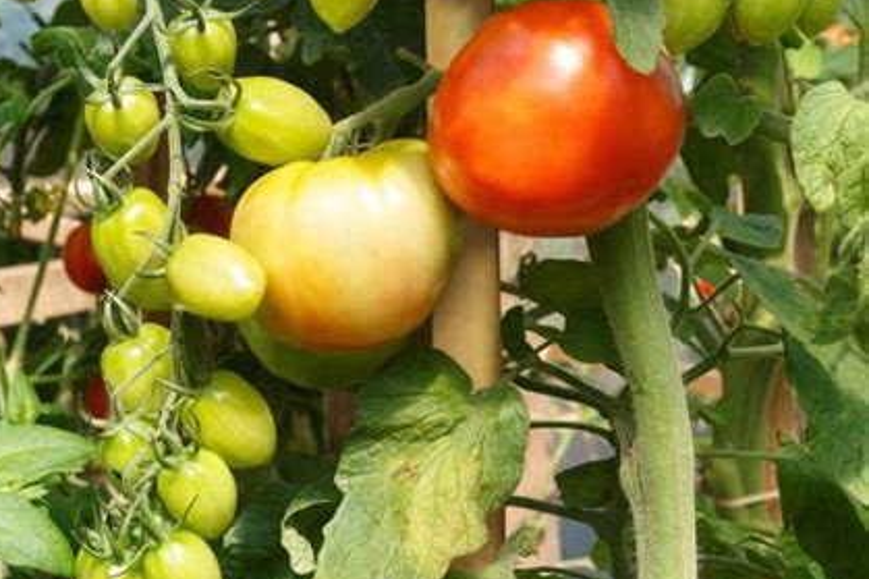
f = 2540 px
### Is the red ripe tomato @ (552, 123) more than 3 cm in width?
Yes

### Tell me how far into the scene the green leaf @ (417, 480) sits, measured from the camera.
About 75.2 cm

